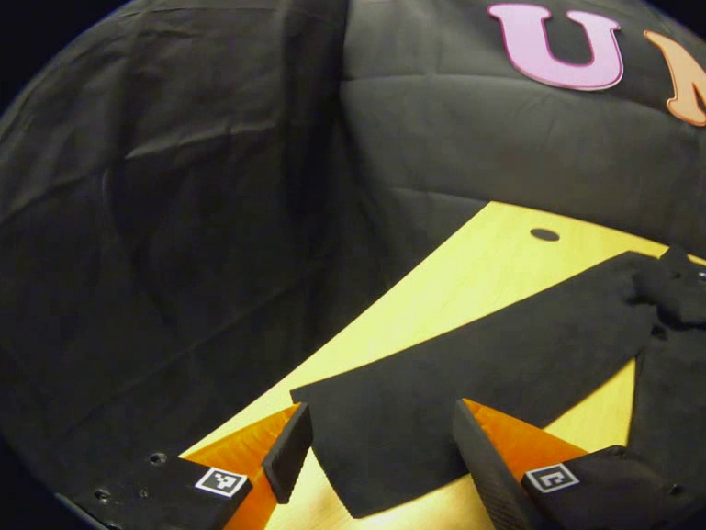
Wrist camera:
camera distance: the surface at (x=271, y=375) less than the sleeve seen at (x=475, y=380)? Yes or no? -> no
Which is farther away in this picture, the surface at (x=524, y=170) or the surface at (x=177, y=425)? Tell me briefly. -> The surface at (x=524, y=170), it's more distant.
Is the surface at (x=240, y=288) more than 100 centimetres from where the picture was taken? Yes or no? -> no
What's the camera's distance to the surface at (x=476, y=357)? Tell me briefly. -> Estimated at 20.0 centimetres.
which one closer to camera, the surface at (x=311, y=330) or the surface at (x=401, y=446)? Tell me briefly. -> That's the surface at (x=401, y=446).
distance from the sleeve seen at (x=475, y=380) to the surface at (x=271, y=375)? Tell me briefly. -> Around 50.1 centimetres, point to point.
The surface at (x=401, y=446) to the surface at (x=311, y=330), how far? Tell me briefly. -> About 53.0 centimetres apart.
